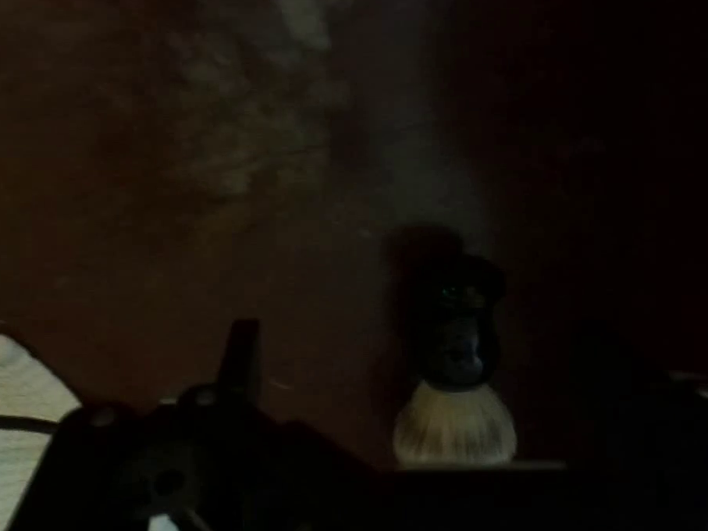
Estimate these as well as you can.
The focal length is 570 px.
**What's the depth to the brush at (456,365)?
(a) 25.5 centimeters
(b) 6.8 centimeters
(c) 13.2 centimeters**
(a) 25.5 centimeters

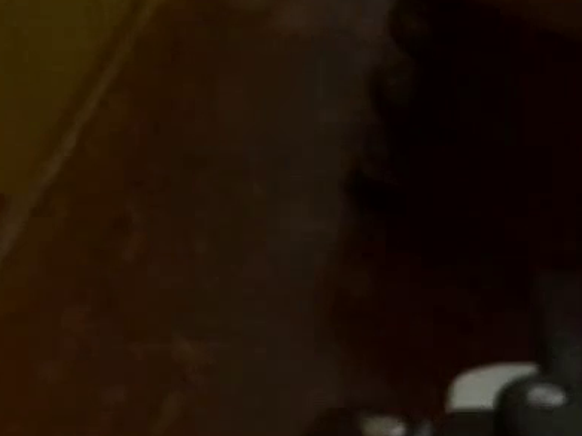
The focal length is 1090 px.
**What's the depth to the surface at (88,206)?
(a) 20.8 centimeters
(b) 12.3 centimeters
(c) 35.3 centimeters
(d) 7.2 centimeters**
(c) 35.3 centimeters

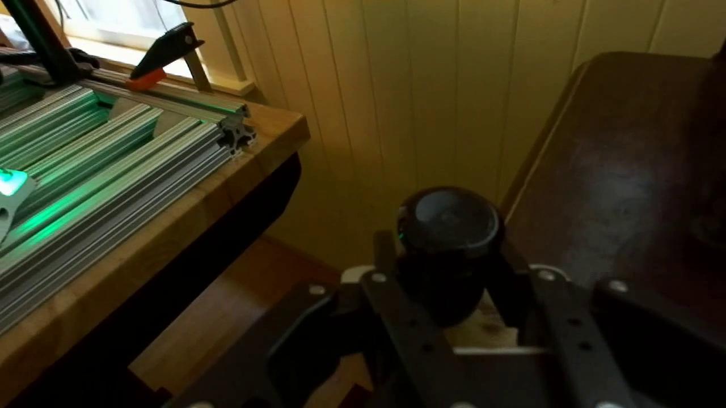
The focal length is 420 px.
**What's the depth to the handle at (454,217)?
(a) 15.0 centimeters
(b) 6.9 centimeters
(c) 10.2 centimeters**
(a) 15.0 centimeters

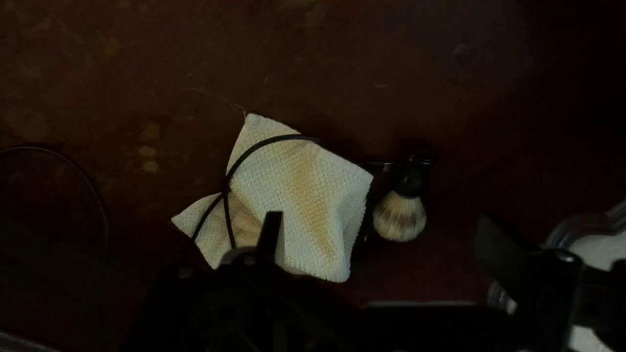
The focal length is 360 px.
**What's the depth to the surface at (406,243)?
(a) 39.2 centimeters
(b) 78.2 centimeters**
(a) 39.2 centimeters

